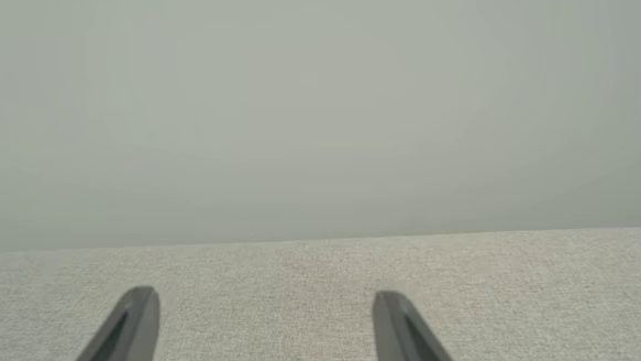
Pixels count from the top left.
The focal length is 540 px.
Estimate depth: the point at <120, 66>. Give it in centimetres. 62.5 centimetres
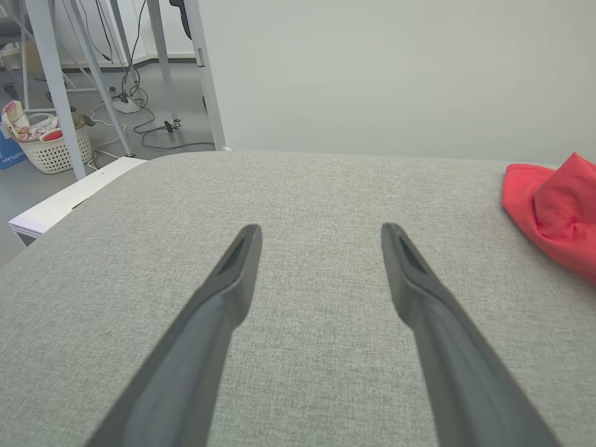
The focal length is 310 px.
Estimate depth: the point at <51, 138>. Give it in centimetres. 114.2 centimetres
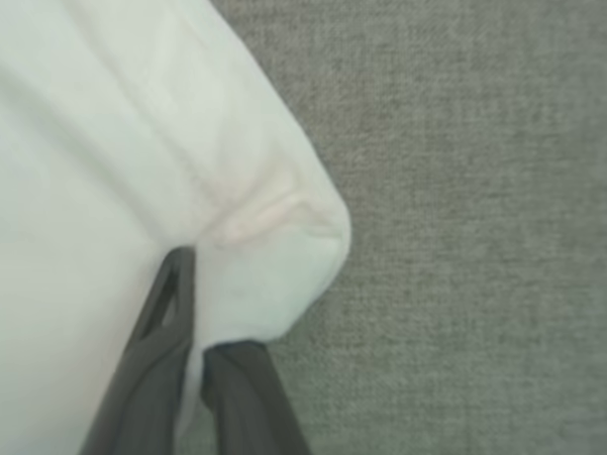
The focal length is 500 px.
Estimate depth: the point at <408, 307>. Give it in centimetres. 10.4 centimetres
